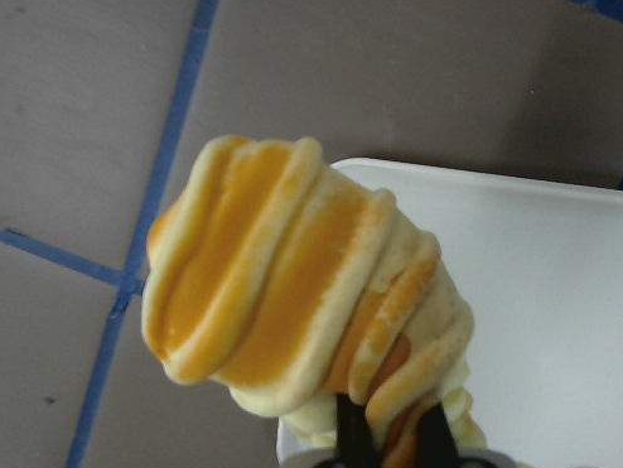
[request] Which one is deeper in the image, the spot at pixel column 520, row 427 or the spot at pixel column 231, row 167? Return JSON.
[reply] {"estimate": "spot at pixel column 520, row 427"}
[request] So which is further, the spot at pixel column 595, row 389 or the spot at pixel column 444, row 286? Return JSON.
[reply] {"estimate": "spot at pixel column 595, row 389"}
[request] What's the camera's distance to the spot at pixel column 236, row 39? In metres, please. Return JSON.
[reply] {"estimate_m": 0.310}
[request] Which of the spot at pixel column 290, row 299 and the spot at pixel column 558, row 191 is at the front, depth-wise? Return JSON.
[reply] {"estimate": "spot at pixel column 290, row 299"}
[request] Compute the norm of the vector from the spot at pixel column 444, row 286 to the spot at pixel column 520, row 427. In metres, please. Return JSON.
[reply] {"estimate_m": 0.255}
